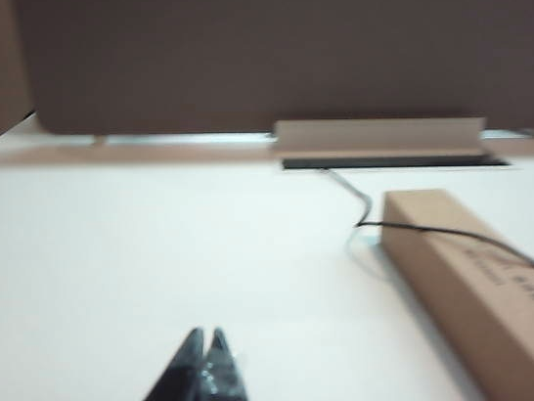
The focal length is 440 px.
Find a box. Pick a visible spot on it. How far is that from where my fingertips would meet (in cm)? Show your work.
Where the fingertips would meet: at (207, 345), depth ≈ 9.5 cm
Box: at (476, 293), depth ≈ 31.4 cm
Forward = object depth − fingertip depth = 31.4 − 9.5 = 21.9 cm
Right of the fingertips ≈ 16.8 cm
Down from the fingertips ≈ 5.1 cm
Distance = √(forward² + right² + down²) = √(21.9² + 16.8² + 5.1²) = 28.1 cm
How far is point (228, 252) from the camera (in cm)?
48.3
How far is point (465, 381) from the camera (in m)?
0.32
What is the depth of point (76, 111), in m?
0.79
